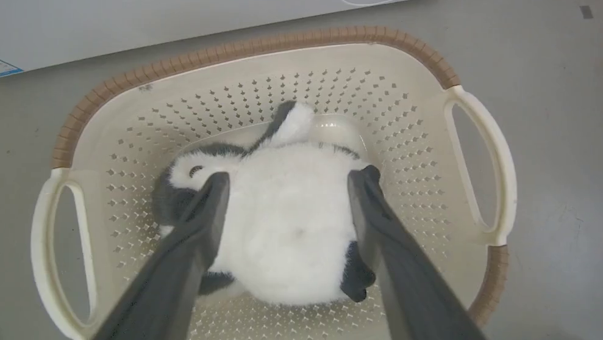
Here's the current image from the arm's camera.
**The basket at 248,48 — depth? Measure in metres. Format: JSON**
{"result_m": 0.219}

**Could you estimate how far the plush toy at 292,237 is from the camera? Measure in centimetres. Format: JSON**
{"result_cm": 22.8}

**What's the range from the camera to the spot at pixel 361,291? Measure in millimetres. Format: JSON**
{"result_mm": 237}

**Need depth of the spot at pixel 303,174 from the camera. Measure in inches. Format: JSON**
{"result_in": 9.6}

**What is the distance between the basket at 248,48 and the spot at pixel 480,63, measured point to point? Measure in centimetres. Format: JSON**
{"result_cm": 33.0}

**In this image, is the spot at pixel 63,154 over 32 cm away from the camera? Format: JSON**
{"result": false}

